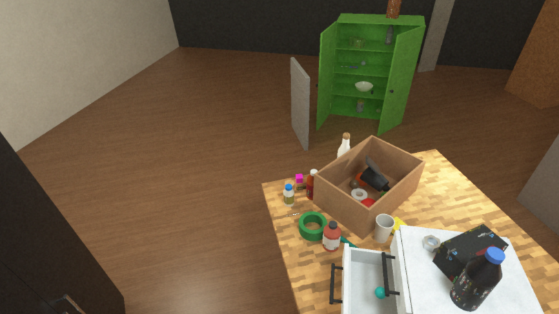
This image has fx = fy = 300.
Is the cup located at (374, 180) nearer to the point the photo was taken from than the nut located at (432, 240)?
No
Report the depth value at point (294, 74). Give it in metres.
Somewhere near 2.4 meters.
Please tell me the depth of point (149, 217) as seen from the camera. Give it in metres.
Estimated at 2.1 meters.
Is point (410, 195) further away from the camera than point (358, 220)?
Yes
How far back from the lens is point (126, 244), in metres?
I'd estimate 1.9 meters.
